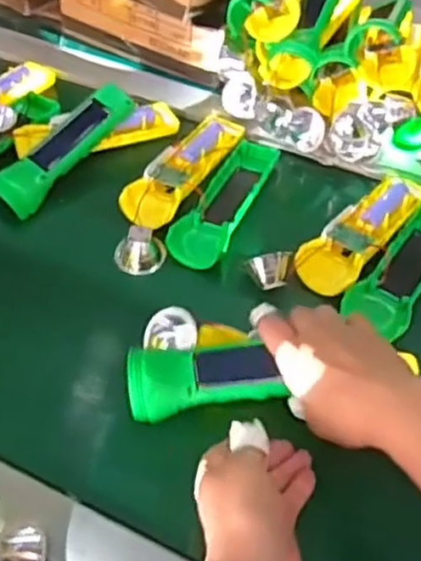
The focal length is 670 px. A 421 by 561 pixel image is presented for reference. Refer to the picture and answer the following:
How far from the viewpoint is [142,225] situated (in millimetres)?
591

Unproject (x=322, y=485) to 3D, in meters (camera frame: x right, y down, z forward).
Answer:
(0.089, 0.164, 0.561)

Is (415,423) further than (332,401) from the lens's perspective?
No

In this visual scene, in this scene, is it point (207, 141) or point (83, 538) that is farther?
point (207, 141)

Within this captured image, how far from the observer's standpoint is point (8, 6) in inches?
31.00

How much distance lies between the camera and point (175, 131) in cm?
68.4

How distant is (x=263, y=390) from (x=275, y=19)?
1.198 feet

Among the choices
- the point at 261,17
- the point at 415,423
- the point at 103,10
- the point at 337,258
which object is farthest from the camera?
the point at 103,10

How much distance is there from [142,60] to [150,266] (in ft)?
0.95

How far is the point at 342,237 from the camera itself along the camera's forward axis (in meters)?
0.58

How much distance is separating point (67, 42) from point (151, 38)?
12.1 cm

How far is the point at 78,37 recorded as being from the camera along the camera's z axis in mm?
769

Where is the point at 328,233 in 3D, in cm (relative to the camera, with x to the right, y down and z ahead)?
(10.1, -4.2, 58.1)

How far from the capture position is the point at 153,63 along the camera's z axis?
0.74 metres

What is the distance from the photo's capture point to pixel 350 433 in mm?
411

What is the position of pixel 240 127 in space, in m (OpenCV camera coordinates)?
(0.030, -0.156, 0.672)

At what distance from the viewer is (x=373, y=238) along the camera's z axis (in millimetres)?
588

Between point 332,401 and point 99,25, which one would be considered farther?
point 99,25

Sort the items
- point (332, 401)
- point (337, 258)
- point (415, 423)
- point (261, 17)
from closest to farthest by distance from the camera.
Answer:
point (415, 423) → point (332, 401) → point (337, 258) → point (261, 17)

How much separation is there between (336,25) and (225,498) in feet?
1.59

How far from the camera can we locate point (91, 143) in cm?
62.9

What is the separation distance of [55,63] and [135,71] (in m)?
0.10

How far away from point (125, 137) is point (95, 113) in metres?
0.04
